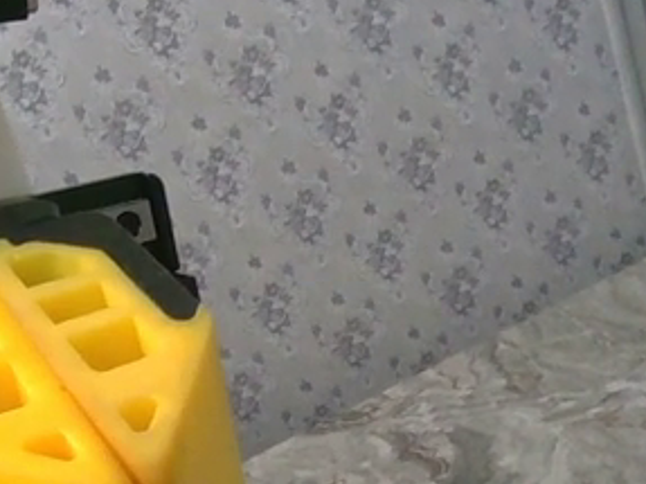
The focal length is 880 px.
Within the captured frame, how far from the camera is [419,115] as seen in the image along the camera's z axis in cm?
81.3

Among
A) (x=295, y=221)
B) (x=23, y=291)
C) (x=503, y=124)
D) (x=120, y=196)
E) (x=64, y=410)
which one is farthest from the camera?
(x=503, y=124)

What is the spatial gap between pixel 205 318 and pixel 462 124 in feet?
2.377

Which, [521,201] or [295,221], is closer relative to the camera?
[295,221]

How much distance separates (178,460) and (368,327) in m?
0.728

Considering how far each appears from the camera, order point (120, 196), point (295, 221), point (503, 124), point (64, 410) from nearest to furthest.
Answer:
point (64, 410) < point (120, 196) < point (295, 221) < point (503, 124)

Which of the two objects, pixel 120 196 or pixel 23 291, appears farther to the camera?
pixel 120 196

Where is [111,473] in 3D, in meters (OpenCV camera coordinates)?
(-0.024, 0.026, 0.097)

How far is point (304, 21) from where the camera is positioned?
764 mm

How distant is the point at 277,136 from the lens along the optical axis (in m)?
0.772

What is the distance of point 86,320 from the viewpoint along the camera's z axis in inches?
4.92

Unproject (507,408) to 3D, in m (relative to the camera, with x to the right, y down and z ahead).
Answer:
(0.142, 0.129, 0.681)

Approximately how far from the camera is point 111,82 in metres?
0.718

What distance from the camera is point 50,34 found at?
69.7cm

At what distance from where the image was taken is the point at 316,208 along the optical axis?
0.793 metres

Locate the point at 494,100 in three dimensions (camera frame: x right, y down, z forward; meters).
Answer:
(0.155, -0.128, 0.836)

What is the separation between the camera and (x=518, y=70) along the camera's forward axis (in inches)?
33.01

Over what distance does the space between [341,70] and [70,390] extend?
693mm

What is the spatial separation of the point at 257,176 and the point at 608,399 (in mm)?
339

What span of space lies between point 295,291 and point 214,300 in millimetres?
75

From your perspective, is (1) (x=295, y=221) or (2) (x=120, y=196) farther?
(1) (x=295, y=221)

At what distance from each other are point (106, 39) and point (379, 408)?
0.379 meters

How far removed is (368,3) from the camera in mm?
781
